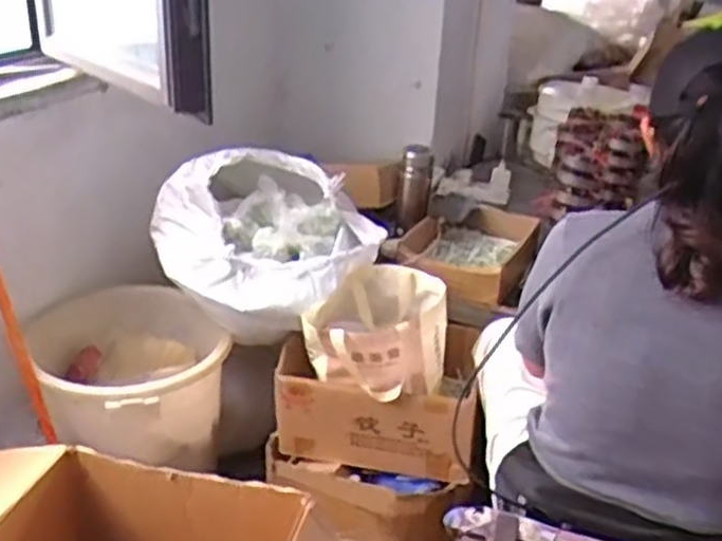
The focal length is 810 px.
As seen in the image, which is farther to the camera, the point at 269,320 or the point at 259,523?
the point at 269,320

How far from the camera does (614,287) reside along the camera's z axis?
1042 mm

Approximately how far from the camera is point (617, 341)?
1.060 m

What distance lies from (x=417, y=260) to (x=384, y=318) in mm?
136

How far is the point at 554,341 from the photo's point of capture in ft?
3.569

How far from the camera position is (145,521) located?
4.065ft

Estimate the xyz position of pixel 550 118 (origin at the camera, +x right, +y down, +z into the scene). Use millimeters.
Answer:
(485, -390, 2104)

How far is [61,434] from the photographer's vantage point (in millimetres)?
1450

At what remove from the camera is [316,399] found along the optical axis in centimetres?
146.9

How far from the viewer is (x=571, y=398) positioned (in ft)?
3.543

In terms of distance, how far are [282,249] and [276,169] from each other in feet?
0.548

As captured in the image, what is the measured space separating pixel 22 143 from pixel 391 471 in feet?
3.087

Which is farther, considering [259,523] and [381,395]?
[381,395]

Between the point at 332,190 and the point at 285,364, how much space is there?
345 millimetres

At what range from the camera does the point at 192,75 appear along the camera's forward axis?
4.136 feet

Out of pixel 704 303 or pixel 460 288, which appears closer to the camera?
pixel 704 303

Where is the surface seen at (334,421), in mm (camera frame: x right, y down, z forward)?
(-49, 276, 1482)

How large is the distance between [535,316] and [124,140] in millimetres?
1018

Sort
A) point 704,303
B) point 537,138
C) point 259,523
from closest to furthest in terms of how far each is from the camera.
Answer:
point 704,303
point 259,523
point 537,138

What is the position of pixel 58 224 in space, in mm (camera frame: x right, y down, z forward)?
(-640, -97, 1688)

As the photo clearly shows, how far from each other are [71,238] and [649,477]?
125.3 cm

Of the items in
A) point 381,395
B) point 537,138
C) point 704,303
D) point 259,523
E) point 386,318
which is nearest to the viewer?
point 704,303

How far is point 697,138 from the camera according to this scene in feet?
3.368
